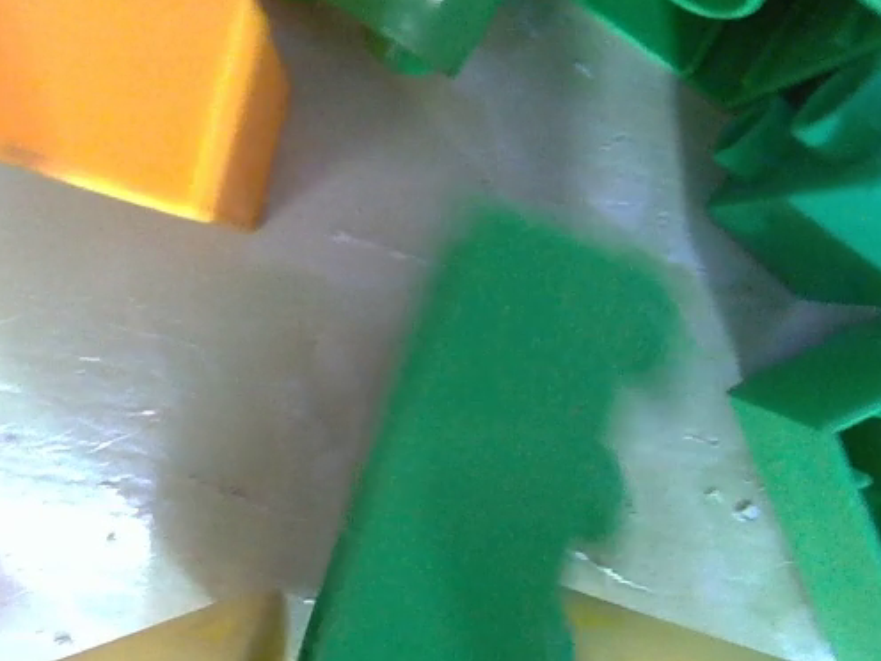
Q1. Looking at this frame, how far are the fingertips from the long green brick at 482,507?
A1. 3 centimeters.

